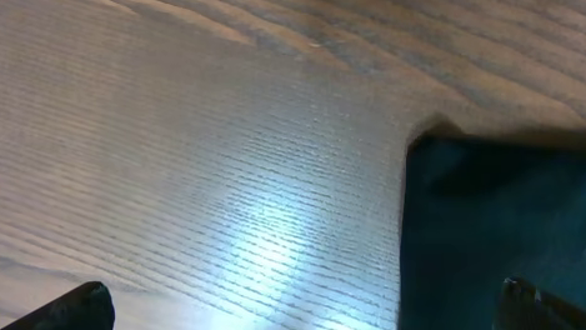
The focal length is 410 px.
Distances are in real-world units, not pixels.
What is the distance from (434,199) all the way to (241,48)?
15.4 cm

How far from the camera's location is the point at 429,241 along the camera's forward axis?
262 mm

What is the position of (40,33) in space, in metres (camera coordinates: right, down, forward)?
(-0.164, -0.086, 0.265)

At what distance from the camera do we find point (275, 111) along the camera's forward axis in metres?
0.257

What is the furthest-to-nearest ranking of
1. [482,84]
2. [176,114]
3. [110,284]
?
[110,284]
[176,114]
[482,84]

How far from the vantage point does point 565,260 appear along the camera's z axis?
0.831 ft

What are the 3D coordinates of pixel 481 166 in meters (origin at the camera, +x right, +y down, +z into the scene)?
(0.117, 0.001, 0.249)

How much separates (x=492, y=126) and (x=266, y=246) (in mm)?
163

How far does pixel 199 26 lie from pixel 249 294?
181 mm

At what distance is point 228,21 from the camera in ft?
0.821

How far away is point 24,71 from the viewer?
27.1cm

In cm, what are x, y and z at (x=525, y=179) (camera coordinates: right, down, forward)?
(14.4, 0.9, 24.7)

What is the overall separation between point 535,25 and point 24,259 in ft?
1.230

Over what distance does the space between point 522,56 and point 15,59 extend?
32.2 centimetres

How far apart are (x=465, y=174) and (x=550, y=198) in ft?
0.179

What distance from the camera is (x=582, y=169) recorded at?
9.49 inches

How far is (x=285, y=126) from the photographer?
25.8 centimetres

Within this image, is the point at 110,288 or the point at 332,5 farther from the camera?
the point at 110,288

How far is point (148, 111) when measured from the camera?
0.267 m

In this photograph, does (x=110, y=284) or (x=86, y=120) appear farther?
(x=110, y=284)

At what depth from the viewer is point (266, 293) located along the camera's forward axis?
0.282m

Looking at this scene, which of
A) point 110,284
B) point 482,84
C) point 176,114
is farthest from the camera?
point 110,284
